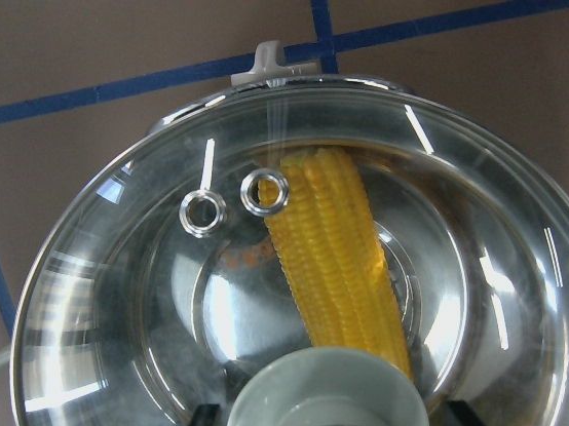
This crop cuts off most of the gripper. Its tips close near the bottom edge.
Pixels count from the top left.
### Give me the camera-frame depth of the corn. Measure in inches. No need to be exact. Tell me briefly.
Maybe 9 in.

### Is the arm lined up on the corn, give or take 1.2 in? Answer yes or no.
No.

